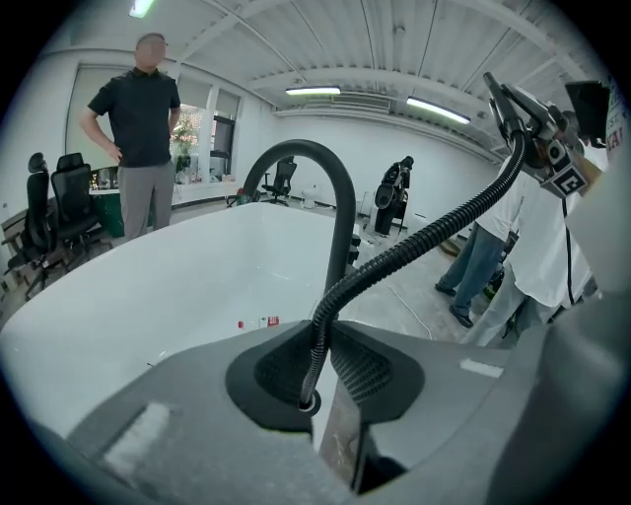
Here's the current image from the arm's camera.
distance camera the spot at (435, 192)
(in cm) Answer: 296.4 centimeters
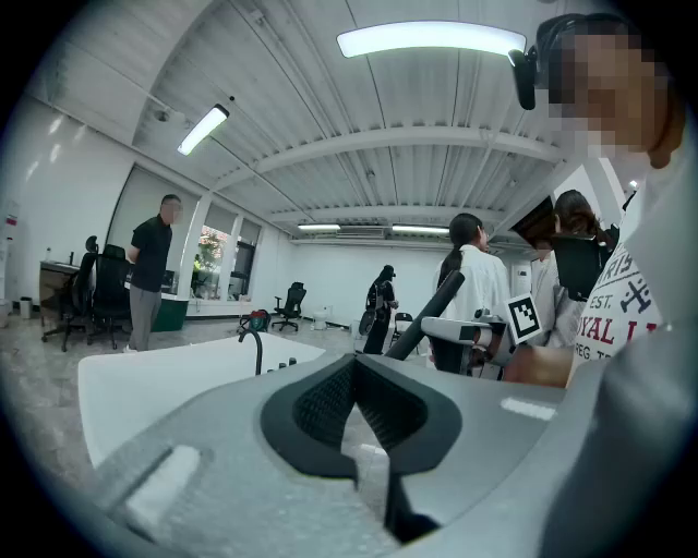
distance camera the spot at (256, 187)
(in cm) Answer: 285.8 centimeters
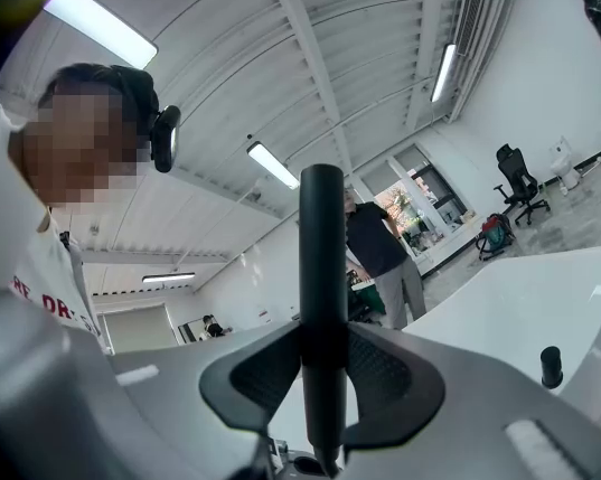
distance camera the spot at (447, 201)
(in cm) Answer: 279.8 centimeters
